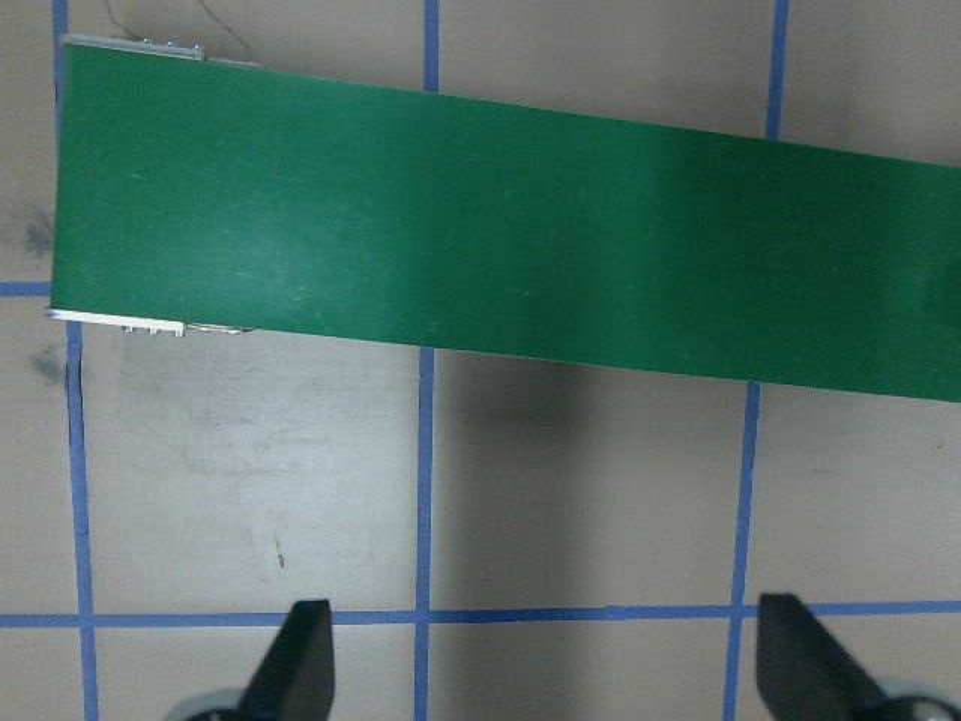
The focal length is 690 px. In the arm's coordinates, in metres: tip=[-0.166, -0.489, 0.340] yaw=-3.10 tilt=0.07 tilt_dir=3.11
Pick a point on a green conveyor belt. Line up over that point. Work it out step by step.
Green conveyor belt: at (231, 194)
Going straight down, the gripper lands at: (470, 390)
Error right in the image ≈ -0.142 m
Error up in the image ≈ 0.129 m
Image right, in the arm's axes = (cos(yaw), sin(yaw)) = (cos(-3.10), sin(-3.10)) = (-0.999, -0.042)
Image up, in the arm's axes = (-sin(yaw), cos(yaw)) = (0.042, -0.999)
Move = error right * image right + error up * image up = -0.142 * (-0.999, -0.042) + 0.129 * (0.042, -0.999) = (0.147, -0.123) m
Target = tip + move = (-0.166, -0.489) + (0.147, -0.123) = (-0.019, -0.612) m
Length of the move = sqrt(0.147^2 + (-0.123)^2) = 0.192 m
Lined up before moving (within 0.02 m)? 0.192 >= 0.02, so no
